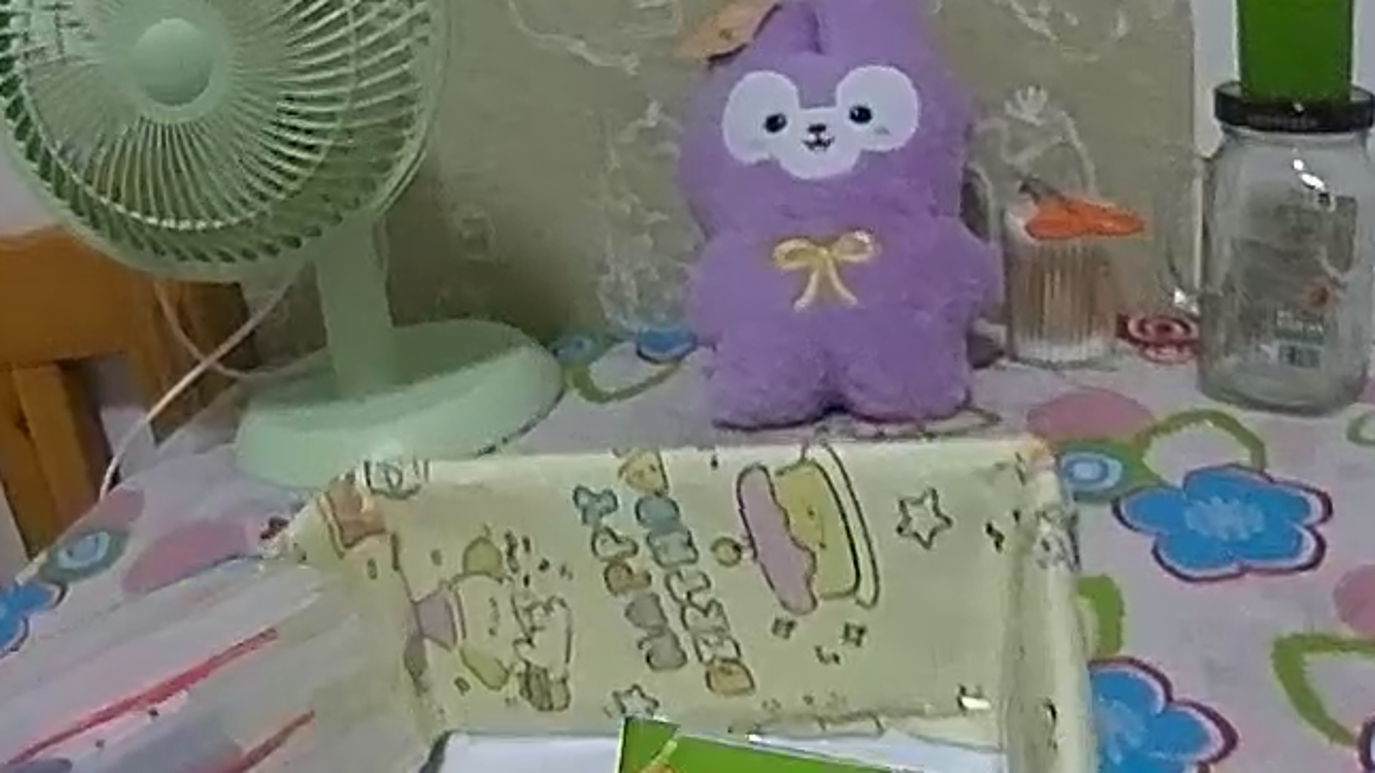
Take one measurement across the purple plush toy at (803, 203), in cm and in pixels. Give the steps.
True span ≈ 12.3 cm
Opposite edges: (692, 210), (958, 194)
Span in the image = √((958 - 692)² + (210 - 194)²) = 266 px
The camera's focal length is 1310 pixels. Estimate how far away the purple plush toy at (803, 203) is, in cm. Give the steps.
Distance from the camera = focal length · true span / span in the image = 1310 · 12.3 / 266 = 60.6 cm
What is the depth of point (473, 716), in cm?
37.0
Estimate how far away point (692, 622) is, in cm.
35.0
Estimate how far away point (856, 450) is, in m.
0.332
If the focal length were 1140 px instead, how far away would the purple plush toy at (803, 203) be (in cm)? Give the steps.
Distance from the camera = focal length · true span / span in the image = 1140 · 12.3 / 266 = 52.7 cm
